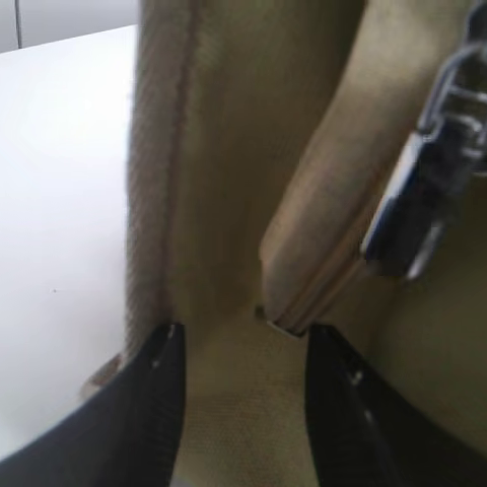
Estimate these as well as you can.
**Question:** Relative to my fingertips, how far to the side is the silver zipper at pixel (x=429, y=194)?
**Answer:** Right 2.8 cm

